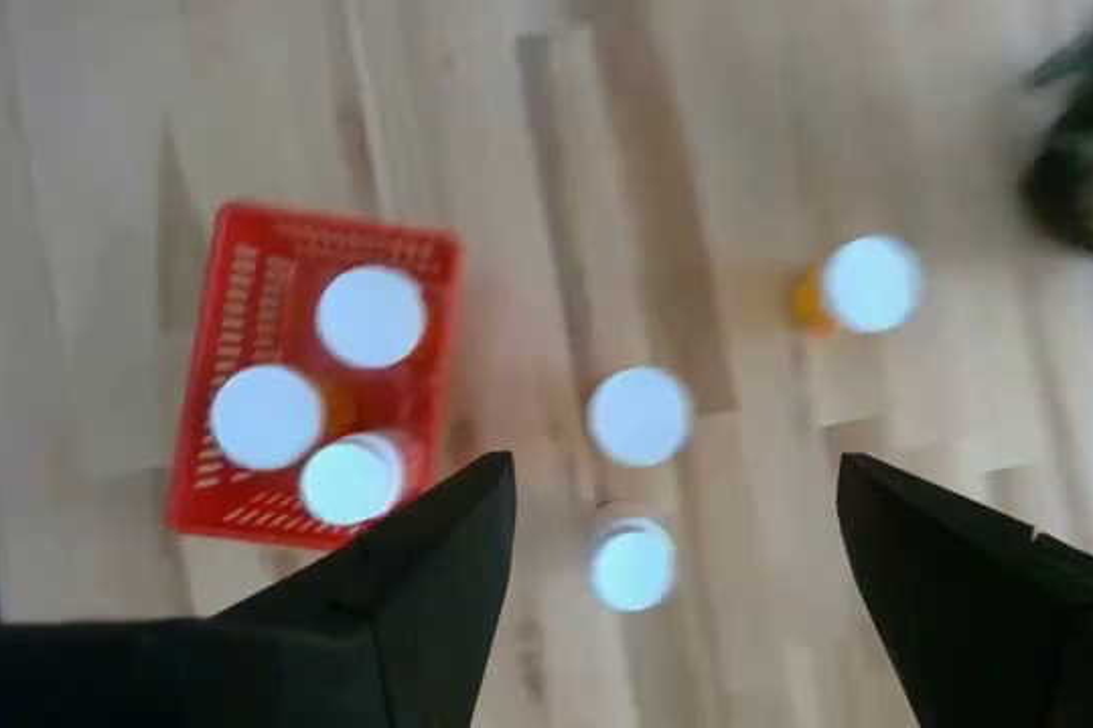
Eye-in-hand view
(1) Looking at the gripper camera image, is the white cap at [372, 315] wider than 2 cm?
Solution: yep
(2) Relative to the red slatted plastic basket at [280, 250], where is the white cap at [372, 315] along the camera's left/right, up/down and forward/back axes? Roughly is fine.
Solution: 6 cm right, 4 cm down and 4 cm back
